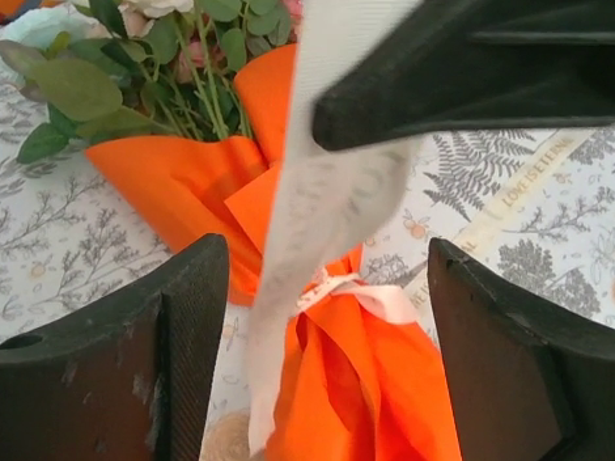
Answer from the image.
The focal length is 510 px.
- How far are the fingers' ends from the narrow cream-white translucent ribbon at pixel x=334, y=199 (millimetres)?
- 27 mm.
